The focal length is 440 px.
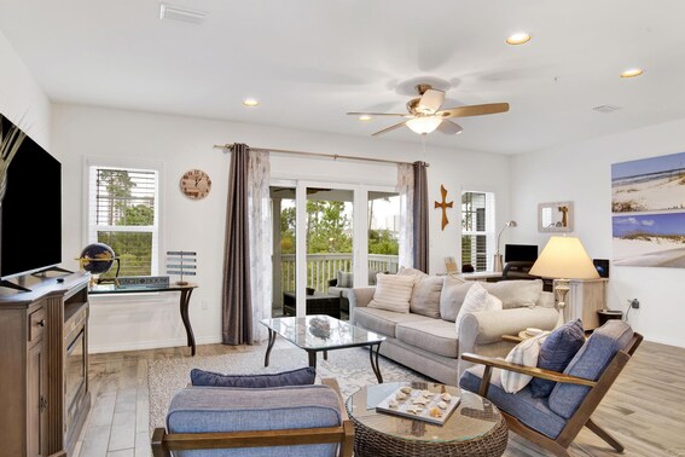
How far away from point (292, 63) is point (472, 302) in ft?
8.00

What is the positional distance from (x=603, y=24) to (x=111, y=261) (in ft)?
14.8

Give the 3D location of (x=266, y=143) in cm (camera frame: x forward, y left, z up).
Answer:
(549, 94, 106)

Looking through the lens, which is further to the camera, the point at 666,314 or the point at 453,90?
the point at 666,314

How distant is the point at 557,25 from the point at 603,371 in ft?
7.26

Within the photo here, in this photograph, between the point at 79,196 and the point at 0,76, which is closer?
the point at 0,76

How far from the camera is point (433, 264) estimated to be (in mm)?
6622

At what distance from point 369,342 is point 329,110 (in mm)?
2698

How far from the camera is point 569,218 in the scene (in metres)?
6.34

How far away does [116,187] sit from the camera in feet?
16.0

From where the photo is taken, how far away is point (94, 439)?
2711 millimetres

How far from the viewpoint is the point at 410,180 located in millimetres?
6357

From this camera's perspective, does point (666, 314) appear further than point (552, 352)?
Yes

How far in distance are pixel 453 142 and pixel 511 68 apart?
2782mm

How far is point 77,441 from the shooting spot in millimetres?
2666

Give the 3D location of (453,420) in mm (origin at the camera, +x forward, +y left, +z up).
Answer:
(1967, -505, -870)

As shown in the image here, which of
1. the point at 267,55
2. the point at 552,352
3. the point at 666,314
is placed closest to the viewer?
the point at 552,352

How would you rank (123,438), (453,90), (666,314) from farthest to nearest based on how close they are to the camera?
(666,314) > (453,90) > (123,438)

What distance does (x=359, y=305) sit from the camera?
4.83 meters

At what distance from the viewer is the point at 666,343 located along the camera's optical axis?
204 inches

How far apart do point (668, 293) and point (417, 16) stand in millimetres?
4678

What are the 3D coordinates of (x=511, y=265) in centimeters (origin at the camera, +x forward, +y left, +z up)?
(643, -250, -55)

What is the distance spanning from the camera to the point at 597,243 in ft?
19.6
